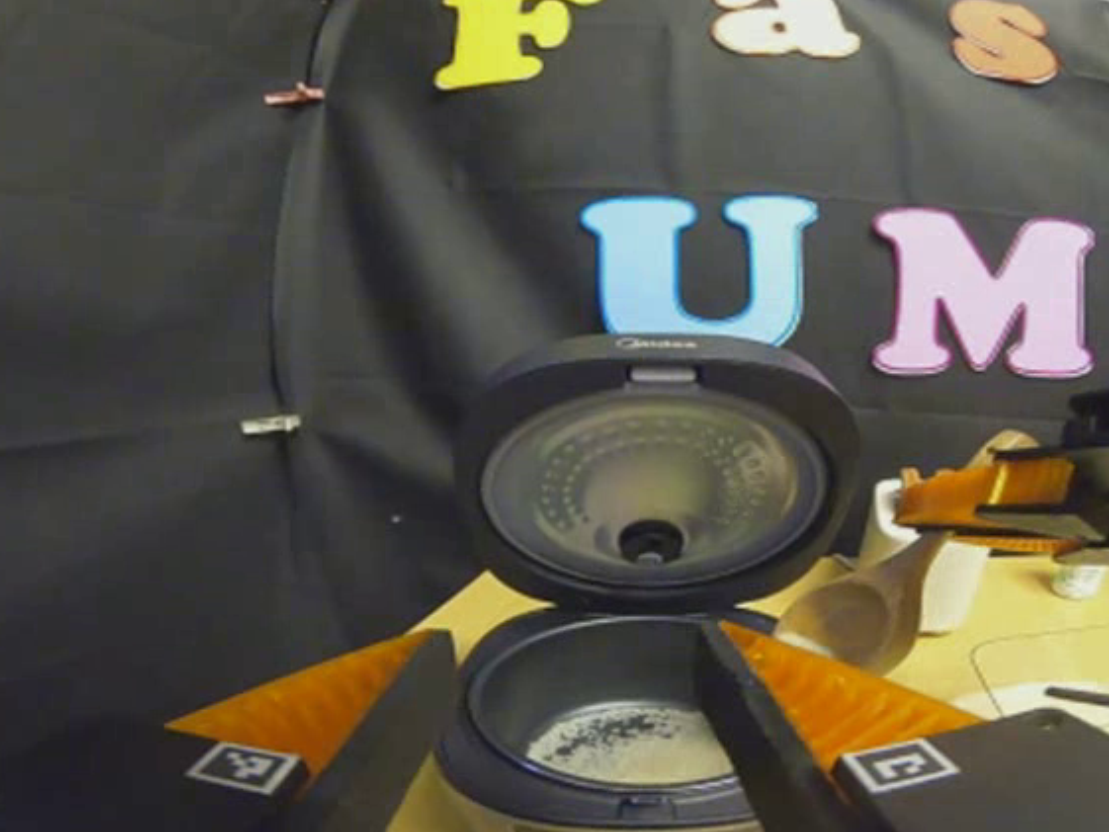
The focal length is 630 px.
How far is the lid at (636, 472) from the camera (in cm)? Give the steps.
Real span ≈ 23.6 cm
Opposite edges: (457, 468), (846, 478)
Apparent span = √((846 − 457)² + (478 − 468)²) = 389 px
Depth = focal length × real span / apparent span = 630 × 23.6 / 389 = 38.2 cm
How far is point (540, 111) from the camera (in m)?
0.917
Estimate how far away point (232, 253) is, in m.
0.918
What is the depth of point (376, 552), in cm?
107.8
